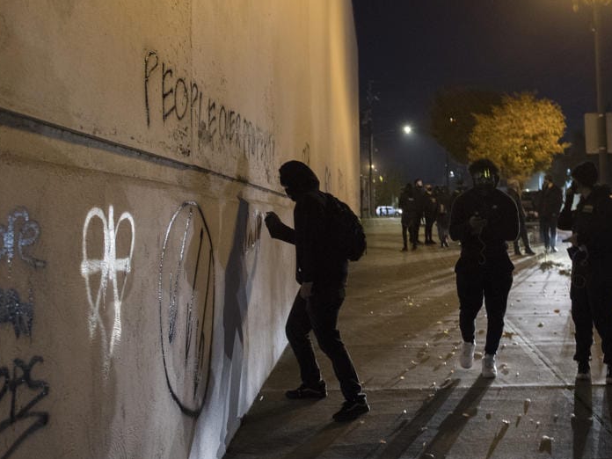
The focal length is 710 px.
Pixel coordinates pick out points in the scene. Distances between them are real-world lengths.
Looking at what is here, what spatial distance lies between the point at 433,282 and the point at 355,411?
24.0ft

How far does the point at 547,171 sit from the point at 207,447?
179 feet

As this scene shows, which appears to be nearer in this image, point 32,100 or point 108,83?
point 32,100

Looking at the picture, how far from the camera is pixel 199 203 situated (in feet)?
12.2

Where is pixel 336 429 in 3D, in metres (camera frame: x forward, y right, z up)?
(4.67, 0.20, -1.30)

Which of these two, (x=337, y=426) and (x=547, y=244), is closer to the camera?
(x=337, y=426)

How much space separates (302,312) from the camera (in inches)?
207

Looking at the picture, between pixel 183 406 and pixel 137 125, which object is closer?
pixel 137 125

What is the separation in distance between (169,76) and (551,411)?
348 centimetres

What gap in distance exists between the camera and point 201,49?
3.75 m

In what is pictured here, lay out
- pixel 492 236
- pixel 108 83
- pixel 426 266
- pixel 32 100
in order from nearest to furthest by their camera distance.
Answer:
pixel 32 100
pixel 108 83
pixel 492 236
pixel 426 266

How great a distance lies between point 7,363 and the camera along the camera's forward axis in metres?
1.82

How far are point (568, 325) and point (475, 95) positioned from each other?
2056 inches

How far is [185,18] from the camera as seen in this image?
3.45 metres

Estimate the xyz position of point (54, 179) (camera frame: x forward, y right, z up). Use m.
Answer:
(2.06, -0.72, 0.14)

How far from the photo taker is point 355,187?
96.9ft

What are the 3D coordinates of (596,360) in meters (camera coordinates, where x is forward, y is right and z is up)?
(6.36, 2.64, -1.18)

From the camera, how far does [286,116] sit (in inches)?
279

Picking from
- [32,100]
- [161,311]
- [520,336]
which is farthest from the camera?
[520,336]

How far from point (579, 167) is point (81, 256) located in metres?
4.82

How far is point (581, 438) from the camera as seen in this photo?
171 inches

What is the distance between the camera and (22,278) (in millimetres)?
1886

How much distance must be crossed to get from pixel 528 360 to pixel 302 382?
214 cm
